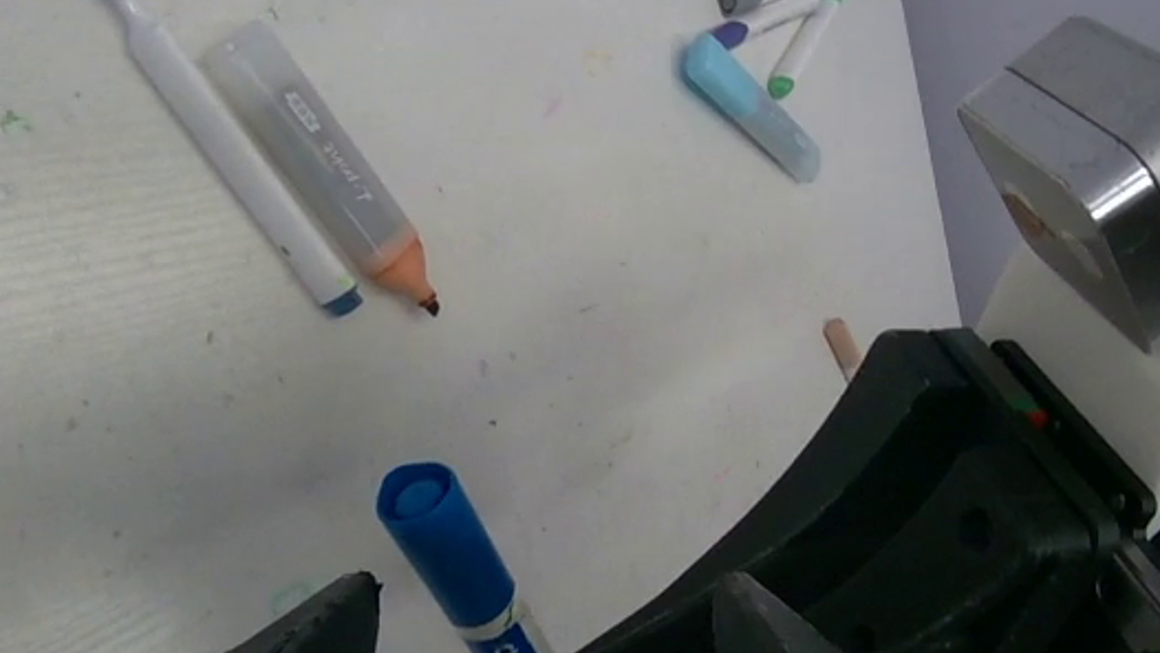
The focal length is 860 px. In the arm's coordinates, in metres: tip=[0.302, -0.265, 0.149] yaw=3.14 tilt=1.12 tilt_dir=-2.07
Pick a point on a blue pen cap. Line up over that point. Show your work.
Blue pen cap: at (428, 517)
Going straight down, the gripper lands at: (491, 573)
Error right in the picture ≈ -0.017 m
Error up in the picture ≈ 0.011 m
Picture right, in the arm's axes = (cos(yaw), sin(yaw)) = (cos(3.14), sin(3.14)) = (-1.000, 0.002)
Picture up, in the arm's axes = (-sin(yaw), cos(yaw)) = (-0.002, -1.000)
Move = error right × picture right + error up × picture up = -0.017 × (-1.000, 0.002) + 0.011 × (-0.002, -1.000) = (0.017, -0.011) m
New position = tip + move = (0.302, -0.265) + (0.017, -0.011) = (0.319, -0.276) m
Length of the move = √(0.017² + (-0.011)²) = 0.02025 m
Lined up before the move (within 0.02 m)? 0.02025 ≥ 0.02, so no
